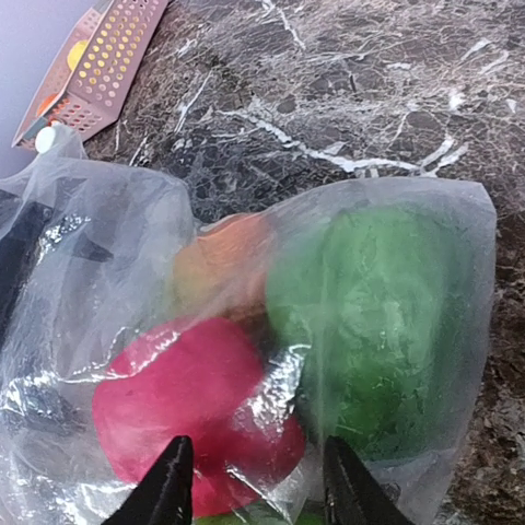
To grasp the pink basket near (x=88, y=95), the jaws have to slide left.
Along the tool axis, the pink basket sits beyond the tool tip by 362 millimetres.
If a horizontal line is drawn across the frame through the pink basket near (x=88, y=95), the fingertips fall below it.
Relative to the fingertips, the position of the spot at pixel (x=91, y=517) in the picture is lower.
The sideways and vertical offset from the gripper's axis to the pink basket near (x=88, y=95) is 199 millimetres left and 101 millimetres up.
